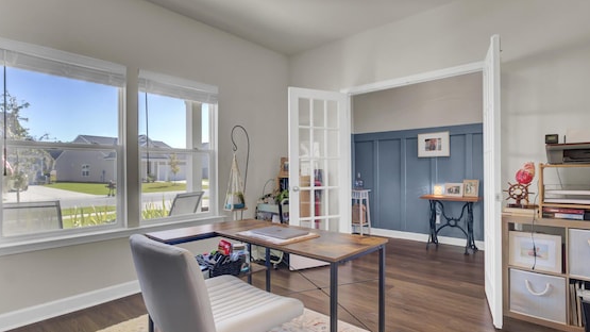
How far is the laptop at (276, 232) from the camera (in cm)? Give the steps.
Edge pixels: (249, 231), (309, 233)
Physical size ≈ 35.8 cm
Size in the image = √((309 - 249)² + (233 - 231)²) = 60 px
Focal length ≈ 330 px
Distance = focal length · physical size / size in the image = 330 · 35.8 / 60 = 196.9 cm
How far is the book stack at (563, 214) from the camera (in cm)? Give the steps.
Edge pixels: (542, 212), (584, 215)
Physical size ≈ 29.5 cm
Size in the image = √((584 - 542)² + (215 - 212)²) = 42 px
Distance = focal length · physical size / size in the image = 330 · 29.5 / 42 = 231.8 cm
